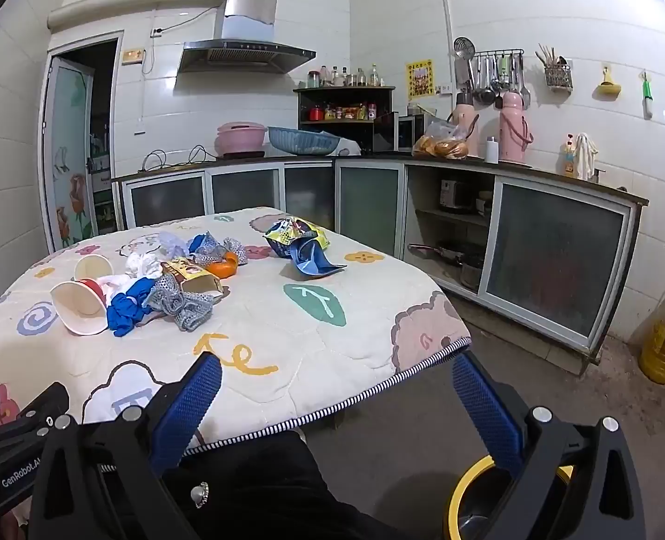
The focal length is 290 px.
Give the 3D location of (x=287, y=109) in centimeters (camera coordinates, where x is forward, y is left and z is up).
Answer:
(212.2, 38.2, 135.7)

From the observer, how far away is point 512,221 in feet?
3.26

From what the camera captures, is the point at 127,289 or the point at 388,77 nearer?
the point at 127,289

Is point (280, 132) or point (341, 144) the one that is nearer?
point (280, 132)

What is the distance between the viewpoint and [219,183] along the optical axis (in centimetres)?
152.0

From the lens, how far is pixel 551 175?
77.8cm

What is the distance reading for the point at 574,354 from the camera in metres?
0.81

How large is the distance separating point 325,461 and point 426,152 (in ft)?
4.39

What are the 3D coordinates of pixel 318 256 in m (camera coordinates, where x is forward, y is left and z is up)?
(0.412, 0.020, 0.020)

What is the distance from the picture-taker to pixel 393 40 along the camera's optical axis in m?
1.77

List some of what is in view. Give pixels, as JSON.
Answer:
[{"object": "yellow-rimmed bin", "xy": [466, 490]}]

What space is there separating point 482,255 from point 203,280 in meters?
1.54

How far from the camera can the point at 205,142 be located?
1.84 metres

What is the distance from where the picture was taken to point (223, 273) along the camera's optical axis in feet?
1.39

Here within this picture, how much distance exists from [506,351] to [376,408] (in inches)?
25.34

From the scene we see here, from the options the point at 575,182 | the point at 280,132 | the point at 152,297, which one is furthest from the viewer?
the point at 280,132

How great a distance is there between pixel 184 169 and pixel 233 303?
1373mm

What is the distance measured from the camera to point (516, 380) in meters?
0.85
